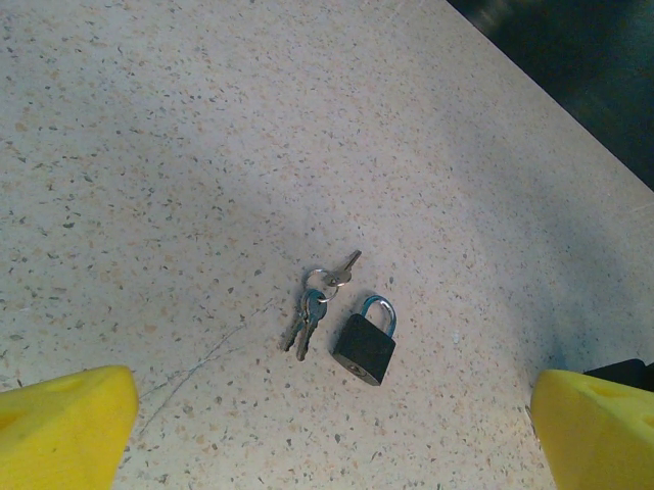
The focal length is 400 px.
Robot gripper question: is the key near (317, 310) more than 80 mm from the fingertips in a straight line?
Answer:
Yep.
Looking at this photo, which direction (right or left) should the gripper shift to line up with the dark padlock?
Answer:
right
